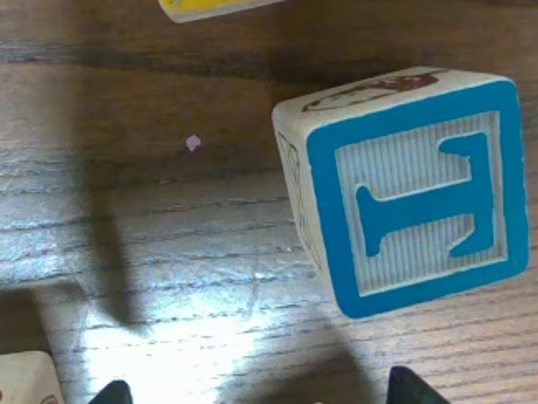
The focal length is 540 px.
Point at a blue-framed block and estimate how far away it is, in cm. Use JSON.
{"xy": [482, 196], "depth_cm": 7.6}
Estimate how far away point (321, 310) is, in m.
0.114
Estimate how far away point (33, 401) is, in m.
0.098
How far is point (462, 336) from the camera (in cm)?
11.9
